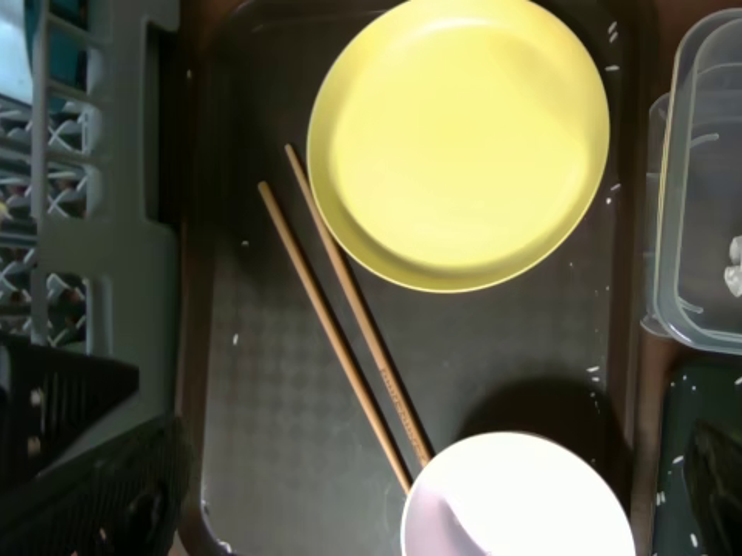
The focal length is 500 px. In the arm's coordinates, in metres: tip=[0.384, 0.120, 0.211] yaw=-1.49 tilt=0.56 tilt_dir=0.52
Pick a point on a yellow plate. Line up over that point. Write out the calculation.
Yellow plate: pixel (458, 125)
Spot straight below the gripper: (524, 358)
Offset right in the image ~ -0.039 m
Offset up in the image ~ 0.146 m
Image right, in the arm's axes = (cos(yaw), sin(yaw)) = (cos(-1.49), sin(-1.49)) = (0.081, -0.997)
Image up, in the arm's axes = (-sin(yaw), cos(yaw)) = (0.997, 0.081)
Move = offset right * image right + offset up * image up = -0.039 * (0.081, -0.997) + 0.146 * (0.997, 0.081) = (0.142, 0.051) m
Goal = tip + move = (0.384, 0.120) + (0.142, 0.051) = (0.526, 0.171) m
Length of the move = sqrt(0.142**2 + 0.051**2) = 0.151 m
Already lined up (within 0.02 m)? 0.151 >= 0.02, so no
